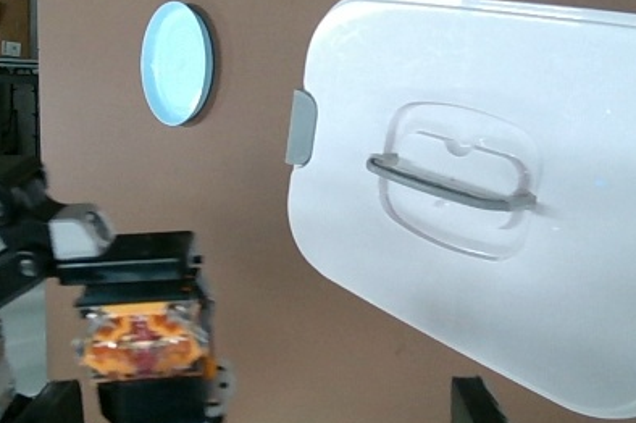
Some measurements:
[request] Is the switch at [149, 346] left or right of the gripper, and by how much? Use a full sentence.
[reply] Centering the tool tip on the switch at [149, 346] calls for a sideways translation of 3.1 cm to the left.
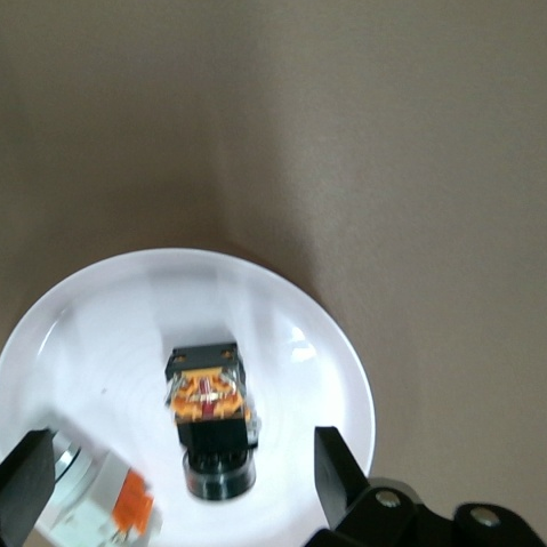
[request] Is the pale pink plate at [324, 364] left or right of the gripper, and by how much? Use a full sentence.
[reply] Centering the tool tip on the pale pink plate at [324, 364] calls for a sideways translation of 6.5 cm to the right.
